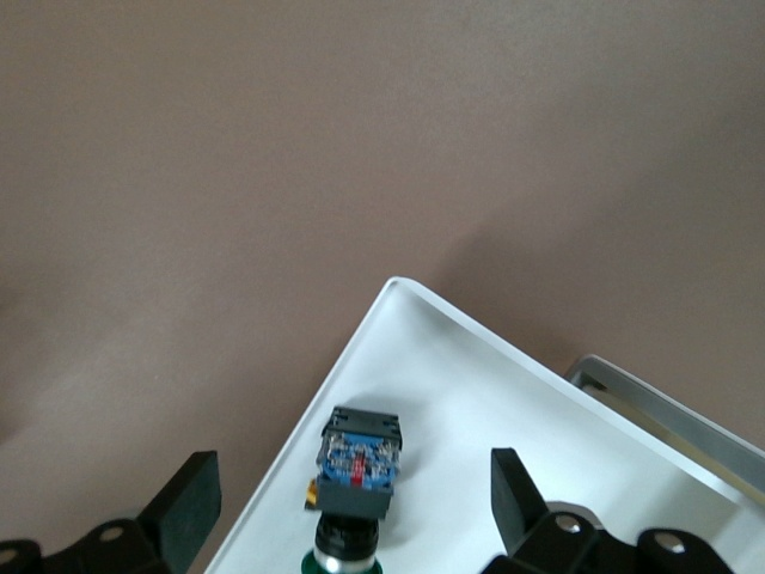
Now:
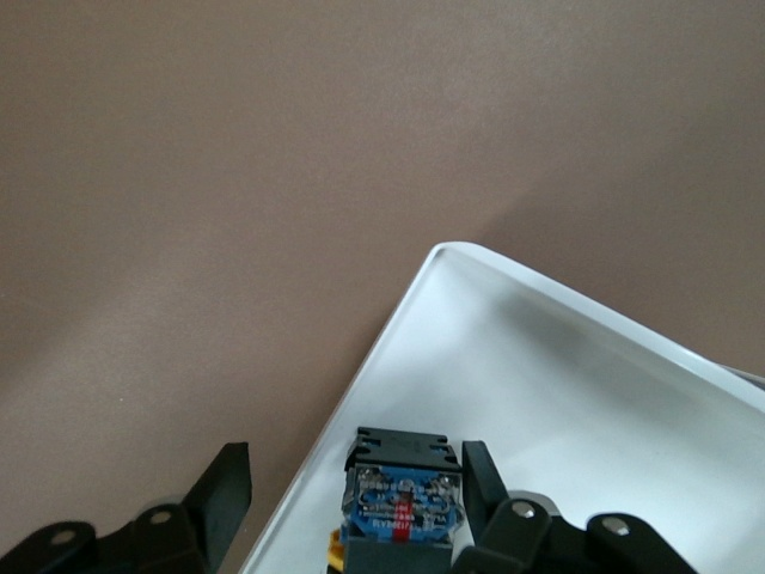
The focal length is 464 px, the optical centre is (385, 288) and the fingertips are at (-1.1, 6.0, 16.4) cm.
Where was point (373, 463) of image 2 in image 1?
[339, 431]
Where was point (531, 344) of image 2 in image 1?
[456, 353]
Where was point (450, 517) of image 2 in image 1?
[390, 470]
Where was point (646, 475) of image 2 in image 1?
[540, 449]
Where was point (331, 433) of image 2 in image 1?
[313, 410]
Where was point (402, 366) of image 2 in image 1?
[366, 364]
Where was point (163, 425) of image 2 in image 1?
[188, 397]
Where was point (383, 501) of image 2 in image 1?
[344, 457]
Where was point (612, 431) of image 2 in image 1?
[514, 416]
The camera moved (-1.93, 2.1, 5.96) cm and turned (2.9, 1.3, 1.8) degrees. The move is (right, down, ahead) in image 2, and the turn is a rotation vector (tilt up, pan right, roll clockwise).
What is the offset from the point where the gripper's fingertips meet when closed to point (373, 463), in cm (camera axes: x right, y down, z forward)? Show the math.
In image 1: (339, 431)
Lens distortion: small
Without the rotation = (339, 431) rotated by (-2.9, -1.3, -1.8) degrees = (332, 459)
Parallax in x = 332 - 373 = -41 px
Pixels from centre = 332 - 385 = -53 px
Depth = (focal length * move right - pixels from centre * move ahead) / parallax = (464 * (-1.93) - (-53) * 5.96) / (-41) = (-895.52 - (-315.88)) / (-41) = -579.64 / (-41) = 14.1 cm
Right of the camera = (x - centre x) * depth / focal length = (373 - 385) * 14.1 / 464 = -0.4 cm
Down from the camera = (y - centre y) * depth / focal length = (463 - 288) * 14.1 / 464 = 5.3 cm
Offset = (right, down, depth) - fingertips = (-0.4, 5.3, 14.1) - (-1.1, 6.0, 16.4) = (0.7, -0.7, -2.3) cm
Between the fingers? yes
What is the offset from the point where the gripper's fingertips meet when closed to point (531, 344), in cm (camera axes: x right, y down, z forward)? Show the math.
In image 1: (456, 353)
Lens distortion: small
Without the rotation = (456, 353) rotated by (-2.9, -1.3, -1.8) degrees = (448, 375)
Parallax in x = 448 - 531 = -83 px
Pixels from centre = 448 - 385 = 63 px
Depth = (focal length * move right - pixels from centre * move ahead) / parallax = (464 * (-1.93) - 63 * 5.96) / (-83) = (-895.52 - 375.48) / (-83) = -1271 / (-83) = 15.3 cm
Right of the camera = (x - centre x) * depth / focal length = (531 - 385) * 15.3 / 464 = 4.8 cm
Down from the camera = (y - centre y) * depth / focal length = (344 - 288) * 15.3 / 464 = 1.8 cm
Offset = (right, down, depth) - fingertips = (4.8, 1.8, 15.3) - (-1.1, 6.0, 16.4) = (5.9, -4.2, -1.1) cm
Between the fingers? no
